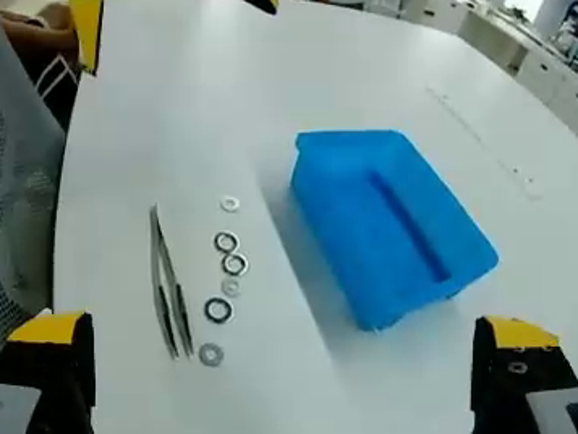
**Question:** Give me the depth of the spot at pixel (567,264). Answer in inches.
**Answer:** It's roughly 13.5 in from the lens.

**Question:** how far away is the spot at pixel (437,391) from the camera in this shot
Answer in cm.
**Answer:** It's 21.4 cm away.

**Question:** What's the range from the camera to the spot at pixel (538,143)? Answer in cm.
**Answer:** Depth: 58.0 cm.

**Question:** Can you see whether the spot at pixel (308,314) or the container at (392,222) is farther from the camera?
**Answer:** The container at (392,222) is further.

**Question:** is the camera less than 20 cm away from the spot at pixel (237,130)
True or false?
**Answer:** false

